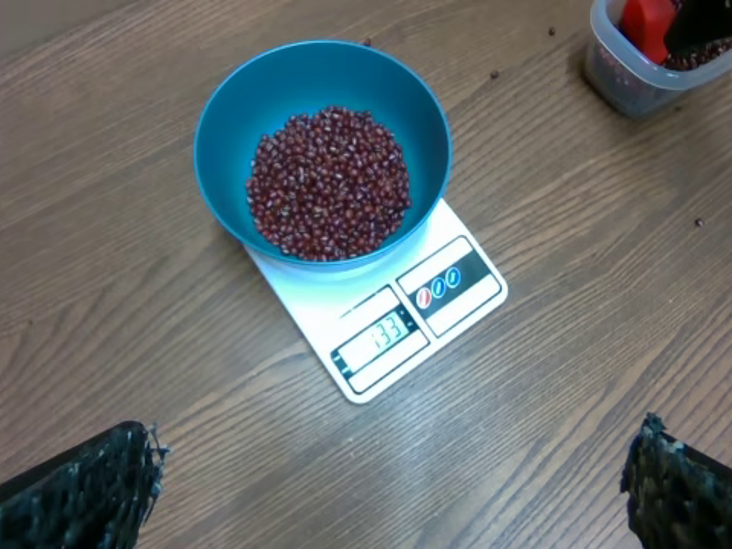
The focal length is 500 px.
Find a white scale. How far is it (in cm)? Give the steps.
Position in the image: (380, 313)
Edge pixels: (303, 330), (462, 224)
Size in the image = √((462 − 303)² + (330 − 224)²) = 191 px
Real size ≈ 15.1 cm
Distance = focal length × real size ÷ size in the image = 500 × 15.1 ÷ 191 = 39.5 cm
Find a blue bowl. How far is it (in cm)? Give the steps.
Position in the image: (305, 77)
Edge pixels: (238, 68), (407, 237)
Size in the image = √((407 − 238)² + (237 − 68)²) = 239 px
Real size ≈ 16.5 cm
Distance = focal length × real size ÷ size in the image = 500 × 16.5 ÷ 239 = 34.5 cm
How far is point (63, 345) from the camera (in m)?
0.372
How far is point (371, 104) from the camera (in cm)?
38.4
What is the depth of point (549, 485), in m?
0.364
